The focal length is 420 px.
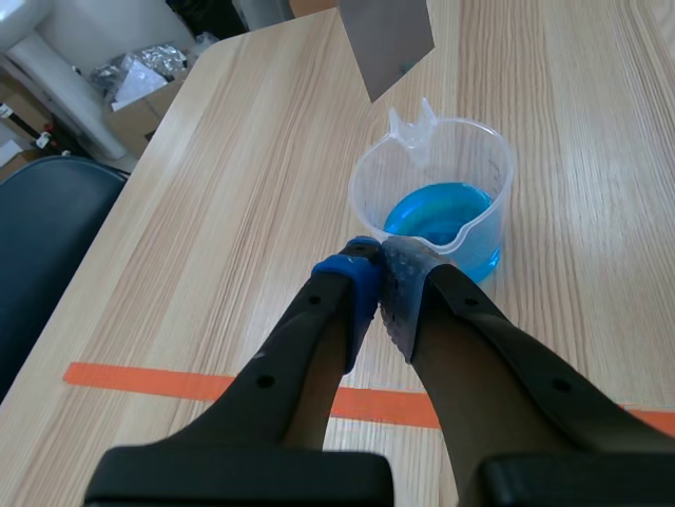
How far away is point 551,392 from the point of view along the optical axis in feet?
0.21

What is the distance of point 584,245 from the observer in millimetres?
273

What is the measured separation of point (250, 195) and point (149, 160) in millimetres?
201

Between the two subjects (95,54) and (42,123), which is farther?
(95,54)

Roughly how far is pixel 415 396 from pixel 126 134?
218.6cm

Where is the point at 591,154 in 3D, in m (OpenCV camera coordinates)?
(0.189, -0.080, 0.311)

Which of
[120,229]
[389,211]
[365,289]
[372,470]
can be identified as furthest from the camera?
[120,229]

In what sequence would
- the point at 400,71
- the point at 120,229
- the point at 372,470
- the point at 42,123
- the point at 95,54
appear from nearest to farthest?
the point at 372,470 < the point at 400,71 < the point at 120,229 < the point at 42,123 < the point at 95,54

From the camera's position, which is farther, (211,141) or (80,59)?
(80,59)

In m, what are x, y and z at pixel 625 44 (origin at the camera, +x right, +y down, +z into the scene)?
(0.250, -0.189, 0.360)

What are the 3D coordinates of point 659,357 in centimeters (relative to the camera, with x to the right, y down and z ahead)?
(17.4, 5.3, 22.4)

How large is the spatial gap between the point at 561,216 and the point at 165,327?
32.9 cm

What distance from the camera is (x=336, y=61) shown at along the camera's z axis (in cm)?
50.7

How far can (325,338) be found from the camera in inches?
3.23

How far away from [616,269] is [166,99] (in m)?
2.08

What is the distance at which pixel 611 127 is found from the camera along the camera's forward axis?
31.8 centimetres

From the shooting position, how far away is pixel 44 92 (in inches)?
75.46

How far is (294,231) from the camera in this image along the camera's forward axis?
371 mm

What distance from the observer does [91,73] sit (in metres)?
2.09

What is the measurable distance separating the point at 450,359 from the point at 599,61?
1.280ft

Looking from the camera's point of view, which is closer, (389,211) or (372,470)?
(372,470)

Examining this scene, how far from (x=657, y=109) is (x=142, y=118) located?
211.1 cm

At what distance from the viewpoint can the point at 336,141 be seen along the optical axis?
1.385 ft
